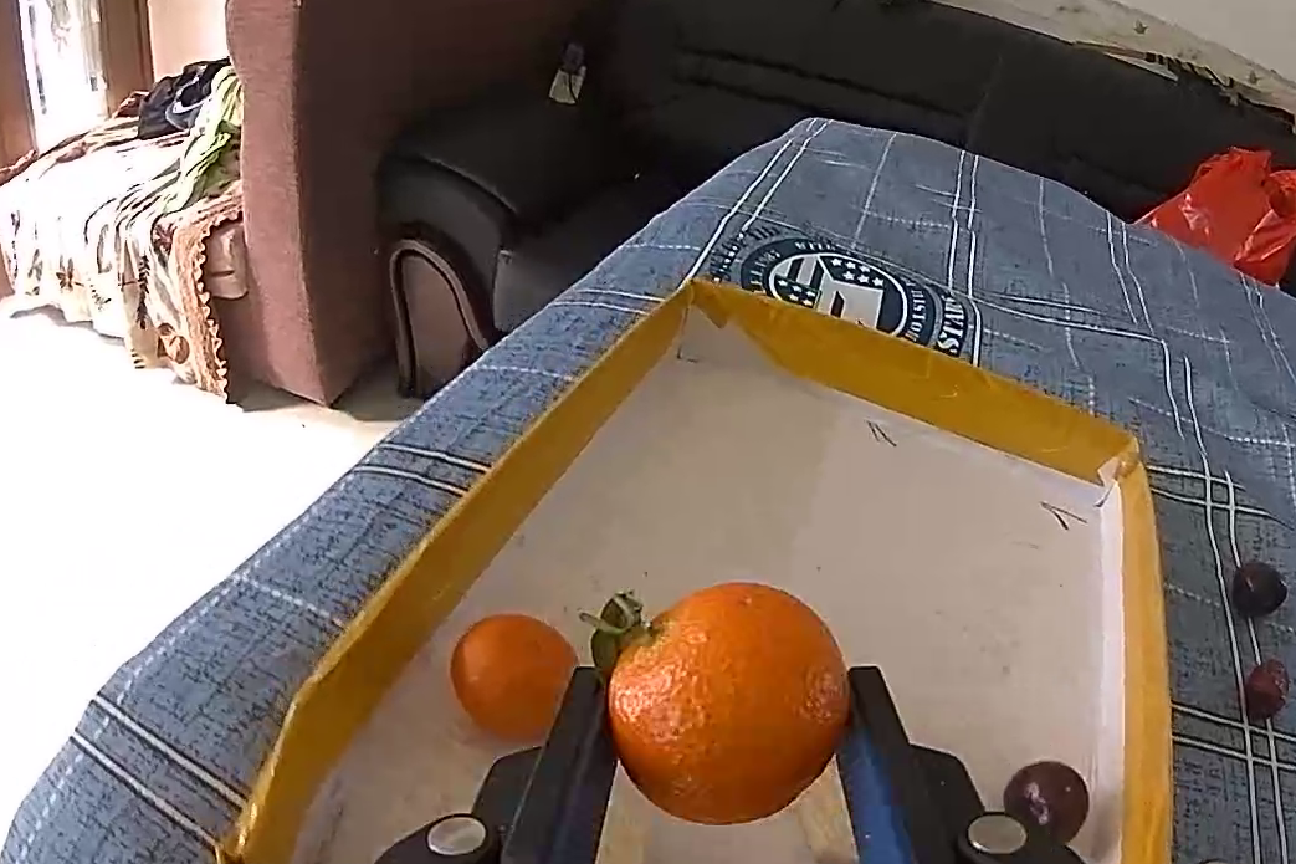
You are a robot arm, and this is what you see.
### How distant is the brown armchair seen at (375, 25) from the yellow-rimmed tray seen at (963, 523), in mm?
1243 mm

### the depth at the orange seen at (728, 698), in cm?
9.6 cm

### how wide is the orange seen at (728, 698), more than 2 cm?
yes

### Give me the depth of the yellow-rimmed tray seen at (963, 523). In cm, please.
31.6 cm

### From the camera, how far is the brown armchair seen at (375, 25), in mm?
998 mm

